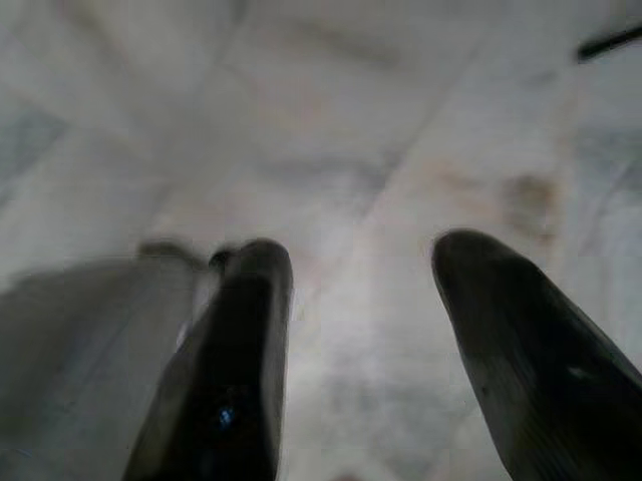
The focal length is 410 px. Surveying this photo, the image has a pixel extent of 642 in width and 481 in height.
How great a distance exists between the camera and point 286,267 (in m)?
0.101

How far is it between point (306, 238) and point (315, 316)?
122 mm

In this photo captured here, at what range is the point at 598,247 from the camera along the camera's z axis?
0.666 meters

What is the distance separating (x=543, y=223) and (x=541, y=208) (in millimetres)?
25

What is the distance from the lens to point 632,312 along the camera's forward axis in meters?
0.674

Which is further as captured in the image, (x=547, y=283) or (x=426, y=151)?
(x=426, y=151)

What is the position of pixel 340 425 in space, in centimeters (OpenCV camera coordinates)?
(3.1, 30.5, 64.8)

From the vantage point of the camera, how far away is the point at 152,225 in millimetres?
626

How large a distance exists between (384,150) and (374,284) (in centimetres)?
21.0

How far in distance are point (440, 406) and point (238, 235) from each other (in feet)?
1.388

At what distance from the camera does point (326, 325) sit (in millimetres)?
637

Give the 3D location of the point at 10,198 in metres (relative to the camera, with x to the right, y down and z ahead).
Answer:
(-0.477, -0.057, 0.618)

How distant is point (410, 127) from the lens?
63.6 centimetres

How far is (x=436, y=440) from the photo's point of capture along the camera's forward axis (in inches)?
25.63

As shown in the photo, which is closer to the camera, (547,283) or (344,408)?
(547,283)

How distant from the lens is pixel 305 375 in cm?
64.2

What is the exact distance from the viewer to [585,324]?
0.071 m

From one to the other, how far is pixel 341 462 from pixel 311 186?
1.463ft

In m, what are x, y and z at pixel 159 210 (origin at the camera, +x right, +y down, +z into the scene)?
(-0.250, -0.039, 0.625)

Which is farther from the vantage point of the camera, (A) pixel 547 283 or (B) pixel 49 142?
(B) pixel 49 142

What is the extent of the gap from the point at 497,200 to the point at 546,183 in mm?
89
